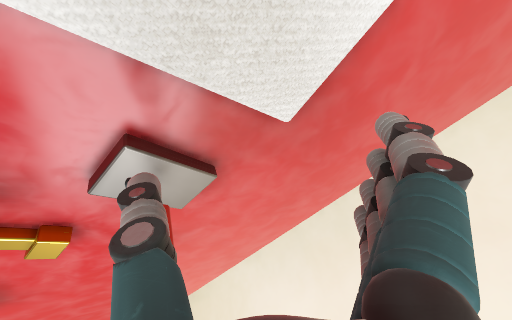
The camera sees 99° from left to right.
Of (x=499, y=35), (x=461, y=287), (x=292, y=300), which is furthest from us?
(x=292, y=300)

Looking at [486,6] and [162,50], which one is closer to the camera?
[162,50]

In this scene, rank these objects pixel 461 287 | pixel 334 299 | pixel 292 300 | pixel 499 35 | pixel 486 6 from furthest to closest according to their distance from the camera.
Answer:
pixel 292 300 > pixel 334 299 > pixel 499 35 > pixel 486 6 > pixel 461 287

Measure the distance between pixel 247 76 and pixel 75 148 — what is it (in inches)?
5.97

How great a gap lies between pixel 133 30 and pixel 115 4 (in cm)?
1.3

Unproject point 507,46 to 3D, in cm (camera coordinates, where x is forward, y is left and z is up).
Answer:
(27.6, -31.8, 14.3)

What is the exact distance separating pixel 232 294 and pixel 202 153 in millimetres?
744

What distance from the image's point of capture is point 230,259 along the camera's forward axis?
21.46 inches

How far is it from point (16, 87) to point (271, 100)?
173 millimetres

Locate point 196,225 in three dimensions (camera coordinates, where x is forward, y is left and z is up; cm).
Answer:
(35.0, 9.5, -10.5)

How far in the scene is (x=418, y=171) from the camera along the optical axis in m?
0.069

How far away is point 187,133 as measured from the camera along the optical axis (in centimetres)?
20.6

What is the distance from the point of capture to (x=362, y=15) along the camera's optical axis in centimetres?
16.4

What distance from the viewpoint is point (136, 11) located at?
0.387ft

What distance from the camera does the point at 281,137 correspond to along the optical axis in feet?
0.846

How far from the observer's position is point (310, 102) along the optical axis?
0.231m

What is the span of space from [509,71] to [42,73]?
1.794ft

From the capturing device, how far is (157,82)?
0.162 metres

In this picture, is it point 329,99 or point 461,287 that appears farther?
point 329,99

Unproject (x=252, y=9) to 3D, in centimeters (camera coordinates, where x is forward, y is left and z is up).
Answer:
(13.6, 0.2, 9.4)

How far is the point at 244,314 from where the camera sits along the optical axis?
736mm

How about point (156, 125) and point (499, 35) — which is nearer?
point (156, 125)

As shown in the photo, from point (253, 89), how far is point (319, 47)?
61 millimetres
